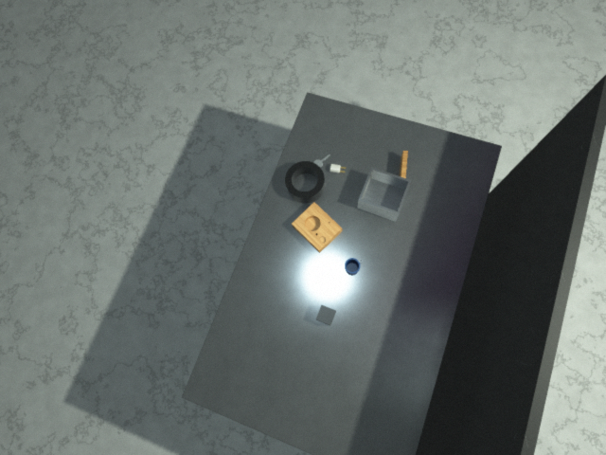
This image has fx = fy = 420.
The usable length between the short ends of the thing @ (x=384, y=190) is 10 centimeters.
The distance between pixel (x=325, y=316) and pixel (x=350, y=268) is 15 centimeters.
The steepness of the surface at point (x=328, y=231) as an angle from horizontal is 1°.
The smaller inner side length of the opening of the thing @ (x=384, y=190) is 9 centimeters.
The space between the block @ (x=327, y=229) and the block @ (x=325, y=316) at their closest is 15 centimeters.
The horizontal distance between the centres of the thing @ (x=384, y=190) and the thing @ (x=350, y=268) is 23 centimeters.
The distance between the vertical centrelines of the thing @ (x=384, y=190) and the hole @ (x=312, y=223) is 22 centimeters.
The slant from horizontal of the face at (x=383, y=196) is 0°.
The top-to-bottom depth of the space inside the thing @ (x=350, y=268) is 5 centimeters.
